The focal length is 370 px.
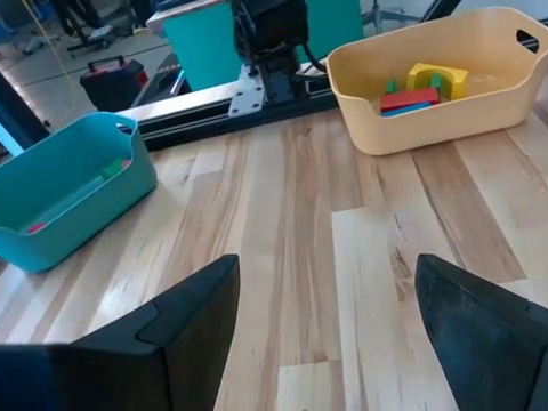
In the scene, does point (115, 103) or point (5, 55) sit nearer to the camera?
point (115, 103)

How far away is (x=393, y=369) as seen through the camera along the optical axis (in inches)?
8.92

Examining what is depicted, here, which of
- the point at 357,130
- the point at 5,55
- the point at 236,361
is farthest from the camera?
the point at 5,55

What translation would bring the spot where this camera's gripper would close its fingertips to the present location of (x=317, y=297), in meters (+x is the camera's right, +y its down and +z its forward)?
(0.017, 0.051, 0.176)

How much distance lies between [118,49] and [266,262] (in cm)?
442.7

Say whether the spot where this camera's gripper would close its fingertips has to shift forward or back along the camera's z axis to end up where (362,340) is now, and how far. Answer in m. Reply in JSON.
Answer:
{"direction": "forward", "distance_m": 0.139}

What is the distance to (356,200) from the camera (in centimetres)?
35.1

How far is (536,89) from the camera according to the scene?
0.329 meters

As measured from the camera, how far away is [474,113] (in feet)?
1.116

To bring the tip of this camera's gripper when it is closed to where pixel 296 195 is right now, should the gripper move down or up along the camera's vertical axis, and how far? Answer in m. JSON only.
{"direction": "up", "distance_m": 0.030}

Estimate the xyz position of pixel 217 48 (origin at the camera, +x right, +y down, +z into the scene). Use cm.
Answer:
(-21.3, -59.9, 143.0)

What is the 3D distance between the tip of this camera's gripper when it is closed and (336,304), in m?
0.178

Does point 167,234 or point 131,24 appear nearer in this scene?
point 167,234

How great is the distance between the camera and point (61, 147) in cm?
52.0

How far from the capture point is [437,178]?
1.110 ft

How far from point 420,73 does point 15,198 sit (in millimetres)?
524

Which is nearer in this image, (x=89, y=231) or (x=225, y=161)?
(x=89, y=231)

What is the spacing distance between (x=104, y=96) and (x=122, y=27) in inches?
70.32

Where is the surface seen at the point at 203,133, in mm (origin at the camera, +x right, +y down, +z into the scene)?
(-100, -104, 540)

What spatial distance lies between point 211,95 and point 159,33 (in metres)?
1.002

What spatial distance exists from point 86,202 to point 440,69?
0.422 m

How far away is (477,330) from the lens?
0.241 feet

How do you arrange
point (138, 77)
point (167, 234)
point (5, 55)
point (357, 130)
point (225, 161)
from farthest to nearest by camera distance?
point (5, 55) → point (138, 77) → point (225, 161) → point (167, 234) → point (357, 130)

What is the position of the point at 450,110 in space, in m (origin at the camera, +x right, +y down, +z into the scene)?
(0.166, -0.090, 0.338)

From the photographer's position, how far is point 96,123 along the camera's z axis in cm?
52.9

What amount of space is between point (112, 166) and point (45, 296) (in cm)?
19.7

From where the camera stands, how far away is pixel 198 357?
0.241ft
